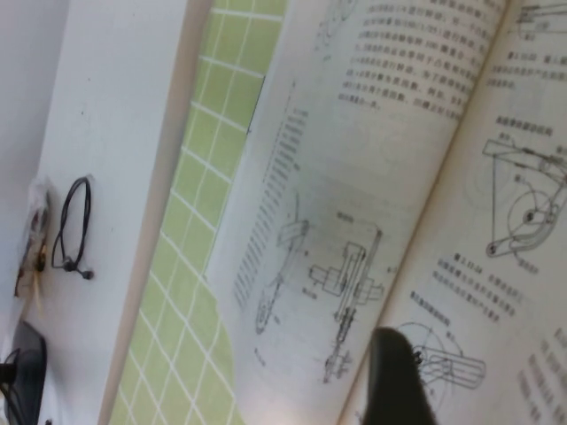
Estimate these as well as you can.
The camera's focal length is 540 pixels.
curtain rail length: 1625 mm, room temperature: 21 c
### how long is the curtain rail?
1625 mm

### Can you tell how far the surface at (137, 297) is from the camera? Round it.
roughly 57 cm

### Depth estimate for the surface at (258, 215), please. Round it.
roughly 34 cm

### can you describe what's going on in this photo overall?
an open book with chinese text and mechanical line drawings fills much of the view, seen at a tilt. there's a white surface along the left with a thin black cord and a few other items on it. a blurry dark shape pokes in at the bottom, probably part of the gripper.

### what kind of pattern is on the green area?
a grid of pale lines

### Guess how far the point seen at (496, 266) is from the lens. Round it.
roughly 19 cm

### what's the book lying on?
a green surface with a pale grid

